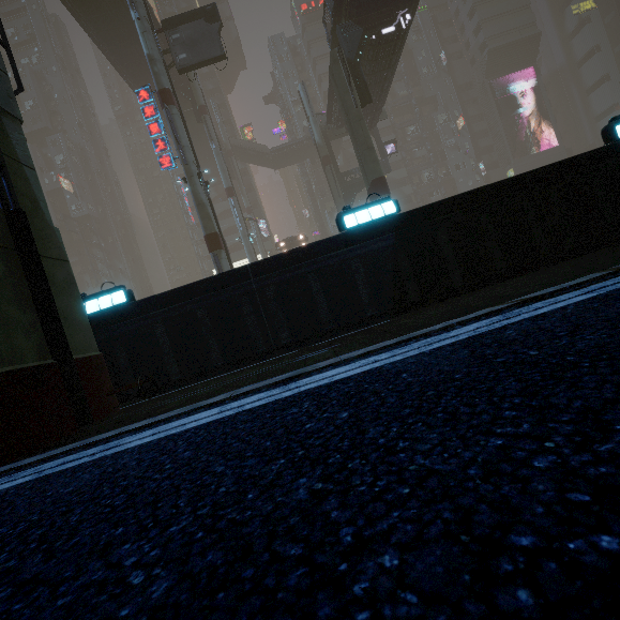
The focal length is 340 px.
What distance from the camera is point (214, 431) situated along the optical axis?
2.41 metres

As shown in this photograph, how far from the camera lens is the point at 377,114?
3108cm

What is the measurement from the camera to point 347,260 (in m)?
6.93

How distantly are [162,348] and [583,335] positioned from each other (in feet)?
22.4

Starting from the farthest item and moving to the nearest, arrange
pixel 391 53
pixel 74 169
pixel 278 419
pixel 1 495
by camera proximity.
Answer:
pixel 74 169
pixel 391 53
pixel 1 495
pixel 278 419

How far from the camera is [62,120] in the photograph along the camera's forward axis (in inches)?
2522

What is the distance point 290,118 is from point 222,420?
69176 millimetres

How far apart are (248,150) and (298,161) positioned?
8.60 metres

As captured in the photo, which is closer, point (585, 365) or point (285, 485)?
point (285, 485)

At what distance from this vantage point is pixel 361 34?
2105cm

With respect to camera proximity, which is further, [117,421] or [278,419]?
[117,421]

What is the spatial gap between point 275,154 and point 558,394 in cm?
5884

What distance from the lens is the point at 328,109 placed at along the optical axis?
31.4 metres

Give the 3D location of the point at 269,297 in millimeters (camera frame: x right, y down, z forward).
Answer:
(-824, -256, 6934)

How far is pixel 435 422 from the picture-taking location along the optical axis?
53.5 inches

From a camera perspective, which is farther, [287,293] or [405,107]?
[405,107]

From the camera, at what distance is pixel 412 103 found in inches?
2339

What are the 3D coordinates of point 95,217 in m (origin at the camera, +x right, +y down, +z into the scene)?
(-38.84, -16.65, 62.54)

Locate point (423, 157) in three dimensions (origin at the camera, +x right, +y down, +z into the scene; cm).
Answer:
(2046, -2739, 6237)

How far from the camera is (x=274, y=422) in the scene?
212 centimetres

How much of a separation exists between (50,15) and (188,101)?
59231 millimetres

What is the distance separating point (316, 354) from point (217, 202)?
6261cm

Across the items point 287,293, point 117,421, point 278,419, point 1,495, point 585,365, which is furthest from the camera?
point 287,293
